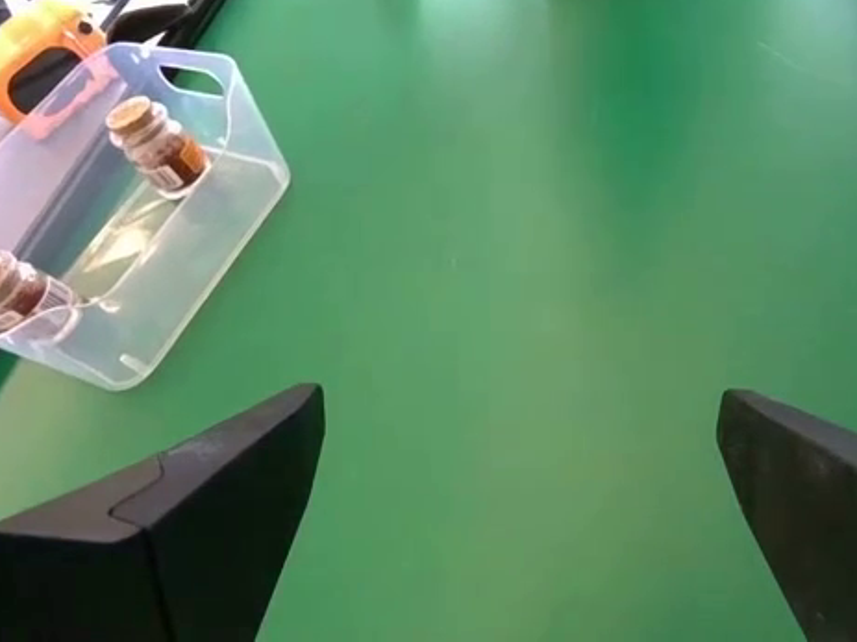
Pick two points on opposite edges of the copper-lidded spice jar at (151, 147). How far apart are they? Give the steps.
Physical span: about 3.7 cm
Endpoints: (135, 163), (177, 124)
Span in pixels = sqrt((177 - 135)^2 + (163 - 124)^2) = 57 px
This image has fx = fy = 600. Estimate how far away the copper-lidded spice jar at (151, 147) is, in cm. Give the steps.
Depth = focal length * physical span / span in pixels = 600 * 3.7 / 57 = 38.9 cm
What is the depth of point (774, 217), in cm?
29.1
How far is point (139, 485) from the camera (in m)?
0.069
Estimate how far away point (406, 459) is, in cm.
27.7
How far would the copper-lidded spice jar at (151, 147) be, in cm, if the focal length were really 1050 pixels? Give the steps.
Depth = focal length * physical span / span in pixels = 1050 * 3.7 / 57 = 68.2 cm
